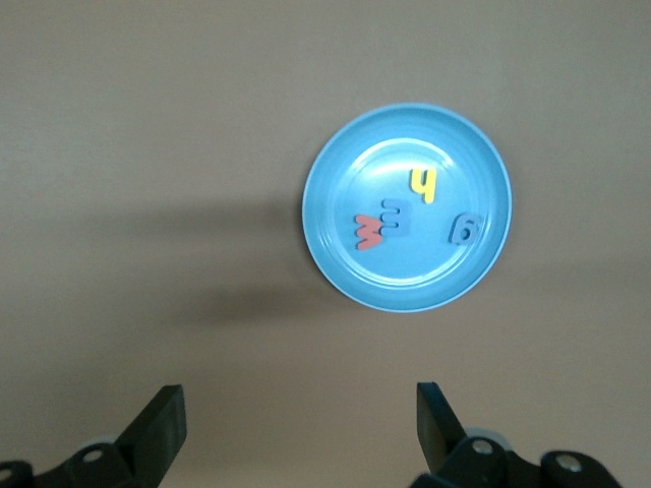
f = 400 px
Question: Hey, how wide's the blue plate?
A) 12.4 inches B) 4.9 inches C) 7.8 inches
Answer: C) 7.8 inches

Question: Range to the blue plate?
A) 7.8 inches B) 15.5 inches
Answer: B) 15.5 inches

